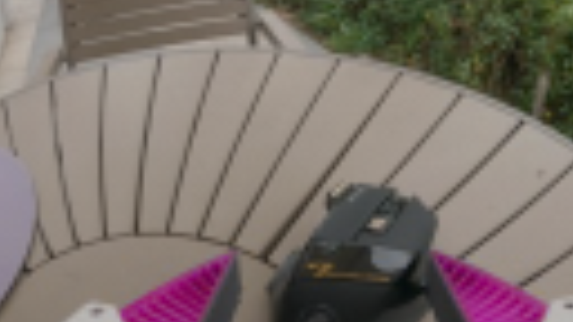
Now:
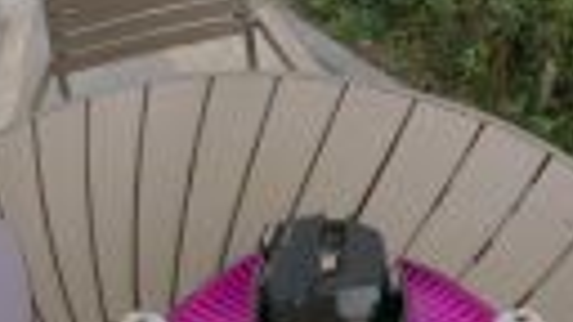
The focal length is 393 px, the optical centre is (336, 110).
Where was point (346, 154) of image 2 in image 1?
[334, 112]
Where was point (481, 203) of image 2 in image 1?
[454, 154]
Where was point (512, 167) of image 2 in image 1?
[485, 129]
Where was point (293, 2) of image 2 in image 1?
[295, 16]
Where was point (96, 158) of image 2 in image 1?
[109, 111]
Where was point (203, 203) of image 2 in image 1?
[205, 144]
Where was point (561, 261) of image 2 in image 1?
[530, 206]
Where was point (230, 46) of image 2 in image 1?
[232, 57]
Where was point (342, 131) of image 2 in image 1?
[331, 95]
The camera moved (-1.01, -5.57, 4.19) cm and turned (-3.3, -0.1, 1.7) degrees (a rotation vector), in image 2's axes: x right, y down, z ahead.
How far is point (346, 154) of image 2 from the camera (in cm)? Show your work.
In image 1: (334, 112)
Lens distortion: small
With the camera's turn undone = (334, 112) rotated by (3.3, 0.1, -1.7) degrees = (334, 89)
Disparity in y = 89 - 154 = -65 px
Pixels from centre = 89 - 110 = -21 px
Depth = (focal length * move down - pixels from centre * move ahead) / disparity = (393 * (-5.57) - (-21) * 4.19) / (-65) = (-2189.01 - (-87.99)) / (-65) = -2101.02 / (-65) = 32.3 cm
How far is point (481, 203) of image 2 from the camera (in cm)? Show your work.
In image 1: (454, 154)
Lens distortion: too large to triangulate
Estimated depth ~ 28.3 cm
